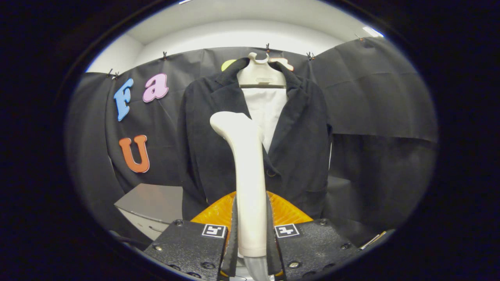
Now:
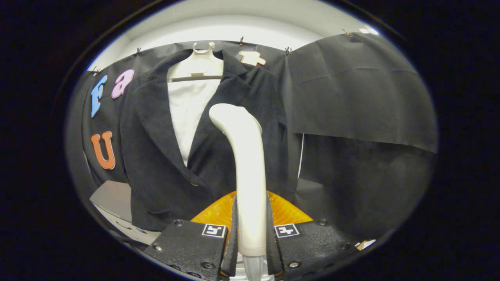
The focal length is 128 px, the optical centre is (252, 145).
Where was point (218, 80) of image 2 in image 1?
[283, 89]
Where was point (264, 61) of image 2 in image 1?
[292, 67]
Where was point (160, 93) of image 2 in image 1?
[239, 97]
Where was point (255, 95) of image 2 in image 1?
[311, 102]
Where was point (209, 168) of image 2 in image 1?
[284, 160]
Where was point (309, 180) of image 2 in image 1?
[337, 177]
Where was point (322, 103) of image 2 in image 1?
[347, 105]
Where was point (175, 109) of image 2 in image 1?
[253, 113]
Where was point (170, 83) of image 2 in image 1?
[243, 89]
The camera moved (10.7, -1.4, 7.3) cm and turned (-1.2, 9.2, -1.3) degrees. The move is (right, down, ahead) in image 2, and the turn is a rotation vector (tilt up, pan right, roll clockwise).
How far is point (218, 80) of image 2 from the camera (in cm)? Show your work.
In image 1: (283, 89)
Lens distortion: too large to triangulate
Depth ≈ 23.0 cm
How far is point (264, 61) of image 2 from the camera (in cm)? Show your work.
In image 1: (292, 67)
Lens distortion: too large to triangulate
Depth ≈ 73.0 cm
